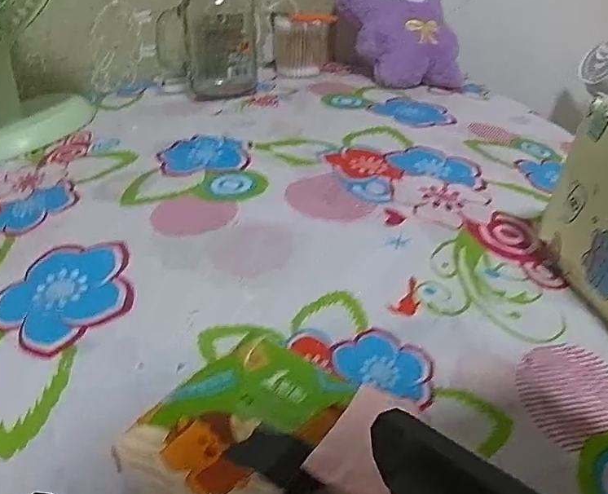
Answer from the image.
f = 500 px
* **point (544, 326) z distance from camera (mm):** 223
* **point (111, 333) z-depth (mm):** 215
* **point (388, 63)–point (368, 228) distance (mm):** 342
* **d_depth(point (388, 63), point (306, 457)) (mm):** 419
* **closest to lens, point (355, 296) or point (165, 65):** point (355, 296)
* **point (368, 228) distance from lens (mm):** 290
